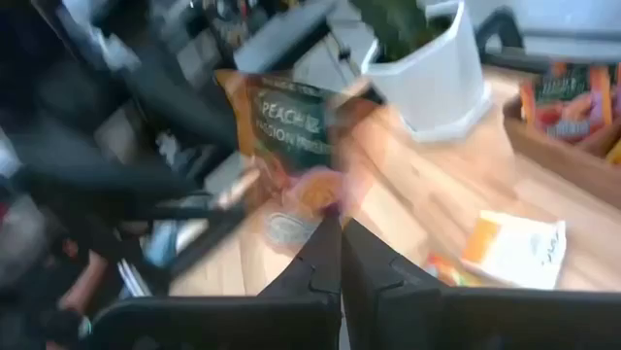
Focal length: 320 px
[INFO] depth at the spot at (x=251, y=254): 21.9 inches
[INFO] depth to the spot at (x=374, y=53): 17.5 inches
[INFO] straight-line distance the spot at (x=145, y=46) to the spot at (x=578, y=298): 7.5 inches
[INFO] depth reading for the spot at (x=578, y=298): 1.4 inches
